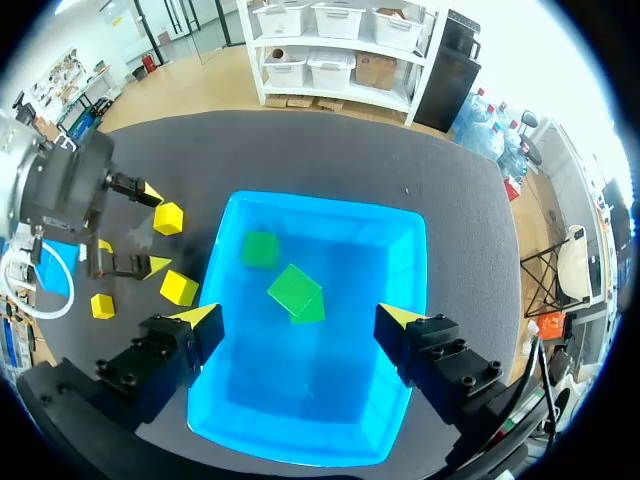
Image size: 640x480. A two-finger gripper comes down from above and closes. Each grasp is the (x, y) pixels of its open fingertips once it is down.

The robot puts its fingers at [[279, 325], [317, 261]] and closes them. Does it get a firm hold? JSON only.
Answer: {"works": true}

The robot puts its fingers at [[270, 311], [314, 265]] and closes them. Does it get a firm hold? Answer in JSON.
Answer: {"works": true}

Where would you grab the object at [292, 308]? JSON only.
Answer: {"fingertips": [[275, 274], [321, 311]]}

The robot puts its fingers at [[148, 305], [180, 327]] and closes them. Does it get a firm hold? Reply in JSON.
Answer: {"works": false, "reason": "misses"}

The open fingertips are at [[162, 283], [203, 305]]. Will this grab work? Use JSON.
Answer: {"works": true}

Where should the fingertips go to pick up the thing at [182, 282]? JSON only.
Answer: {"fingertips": [[175, 316], [193, 262]]}

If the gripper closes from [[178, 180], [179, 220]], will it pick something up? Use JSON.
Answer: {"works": false, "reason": "finger_hits_object"}

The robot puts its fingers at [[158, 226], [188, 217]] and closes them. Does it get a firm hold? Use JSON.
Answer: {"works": true}

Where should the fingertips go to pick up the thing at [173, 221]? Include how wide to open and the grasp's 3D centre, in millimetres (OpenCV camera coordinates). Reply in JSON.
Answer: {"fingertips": [[174, 200], [175, 245]], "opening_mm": 70, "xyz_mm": [-178, -16, 243]}

